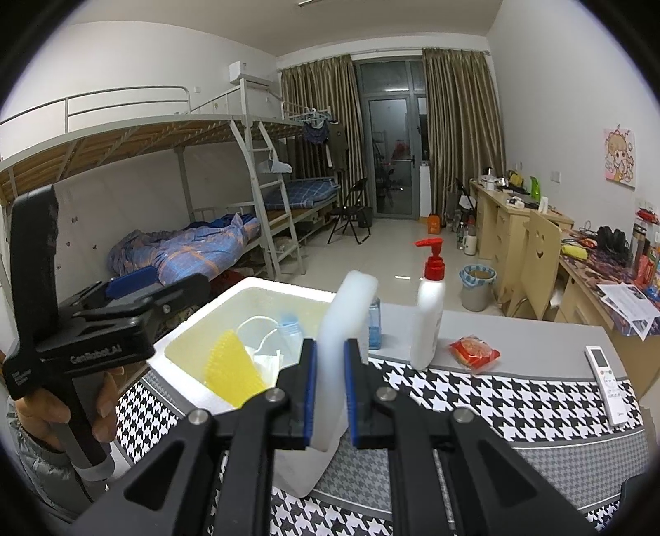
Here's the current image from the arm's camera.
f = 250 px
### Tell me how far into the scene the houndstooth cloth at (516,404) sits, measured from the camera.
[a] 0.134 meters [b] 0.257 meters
b

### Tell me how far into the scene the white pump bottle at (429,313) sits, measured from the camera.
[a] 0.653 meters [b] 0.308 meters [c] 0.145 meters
b

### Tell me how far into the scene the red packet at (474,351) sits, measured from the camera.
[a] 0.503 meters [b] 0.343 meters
b

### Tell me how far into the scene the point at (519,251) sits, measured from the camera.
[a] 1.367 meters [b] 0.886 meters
a

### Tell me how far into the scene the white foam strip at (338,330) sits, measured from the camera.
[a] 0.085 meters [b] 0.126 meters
b

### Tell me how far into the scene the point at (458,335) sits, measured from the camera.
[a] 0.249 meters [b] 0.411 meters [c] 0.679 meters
b

